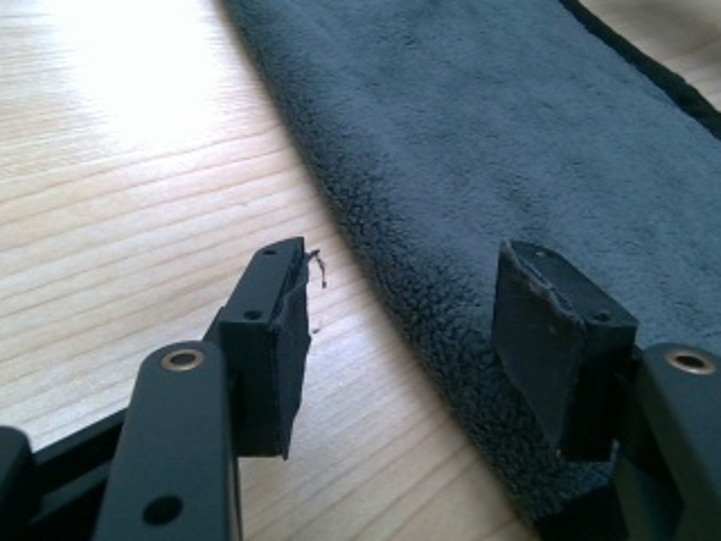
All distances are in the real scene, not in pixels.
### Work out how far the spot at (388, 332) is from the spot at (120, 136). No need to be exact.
approx 4 in

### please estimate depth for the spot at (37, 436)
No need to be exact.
Approximately 4 in.

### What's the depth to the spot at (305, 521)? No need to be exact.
4 in from the camera.

